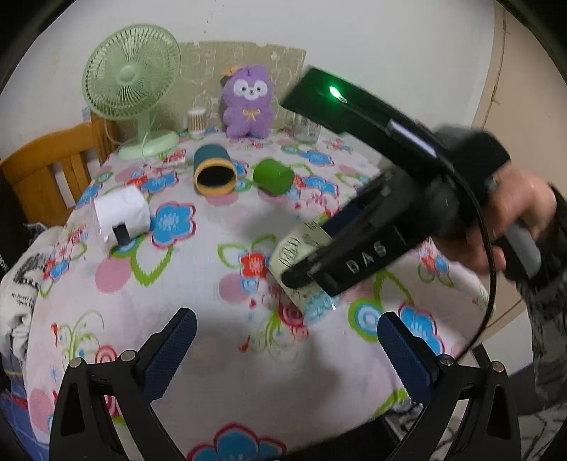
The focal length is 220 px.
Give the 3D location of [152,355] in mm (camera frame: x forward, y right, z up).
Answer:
(66, -51, -43)

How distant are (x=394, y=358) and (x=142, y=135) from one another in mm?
586

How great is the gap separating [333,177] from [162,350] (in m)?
0.41

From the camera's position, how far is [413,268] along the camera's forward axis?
0.28m

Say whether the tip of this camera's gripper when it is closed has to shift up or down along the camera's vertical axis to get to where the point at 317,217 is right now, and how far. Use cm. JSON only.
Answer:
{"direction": "up", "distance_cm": 7.4}

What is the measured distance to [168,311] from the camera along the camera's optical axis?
186 millimetres

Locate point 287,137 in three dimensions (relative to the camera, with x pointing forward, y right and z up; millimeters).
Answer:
(545, 9, 289)

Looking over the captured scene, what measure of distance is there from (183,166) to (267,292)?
303 mm

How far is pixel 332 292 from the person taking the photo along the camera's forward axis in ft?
0.45

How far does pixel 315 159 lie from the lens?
46.1 centimetres

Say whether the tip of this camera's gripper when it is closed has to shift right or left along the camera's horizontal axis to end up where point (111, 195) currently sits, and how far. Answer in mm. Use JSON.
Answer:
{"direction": "left", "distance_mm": 209}

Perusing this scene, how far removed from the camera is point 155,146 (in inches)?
15.41

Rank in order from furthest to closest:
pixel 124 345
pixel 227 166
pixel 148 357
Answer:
pixel 227 166 → pixel 124 345 → pixel 148 357

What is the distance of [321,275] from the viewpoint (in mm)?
134

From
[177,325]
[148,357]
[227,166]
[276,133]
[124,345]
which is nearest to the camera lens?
[148,357]

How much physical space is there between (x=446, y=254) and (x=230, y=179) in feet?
0.99

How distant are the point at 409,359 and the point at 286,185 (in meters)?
0.30

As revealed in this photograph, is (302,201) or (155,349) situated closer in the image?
(155,349)

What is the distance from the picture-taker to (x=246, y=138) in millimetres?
505

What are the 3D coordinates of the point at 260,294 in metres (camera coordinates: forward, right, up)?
(0.218, -0.024, -0.051)

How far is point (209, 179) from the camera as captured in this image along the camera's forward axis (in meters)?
0.32

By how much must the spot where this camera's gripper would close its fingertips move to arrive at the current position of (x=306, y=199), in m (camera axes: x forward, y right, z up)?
(0.210, 0.034, 0.105)

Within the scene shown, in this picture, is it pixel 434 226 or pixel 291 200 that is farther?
pixel 291 200

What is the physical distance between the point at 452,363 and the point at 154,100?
51.2 cm

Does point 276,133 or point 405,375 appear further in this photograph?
point 276,133

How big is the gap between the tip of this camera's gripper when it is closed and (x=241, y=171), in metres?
0.31

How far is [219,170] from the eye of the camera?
0.33 meters
